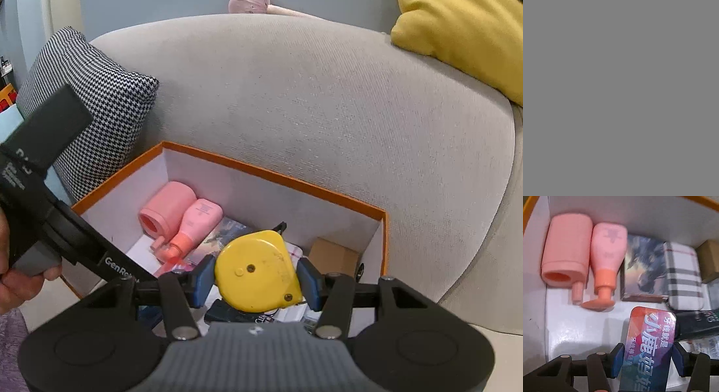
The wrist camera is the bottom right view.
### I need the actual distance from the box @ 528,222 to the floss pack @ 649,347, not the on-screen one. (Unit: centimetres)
Approximately 13.7 centimetres.

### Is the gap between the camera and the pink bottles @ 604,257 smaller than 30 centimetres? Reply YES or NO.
YES.

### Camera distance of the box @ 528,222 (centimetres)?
Approximately 10.4 centimetres.

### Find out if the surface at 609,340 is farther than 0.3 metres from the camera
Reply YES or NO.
NO.

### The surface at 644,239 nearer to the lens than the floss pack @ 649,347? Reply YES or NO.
NO.

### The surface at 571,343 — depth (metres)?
That's 0.165 metres.

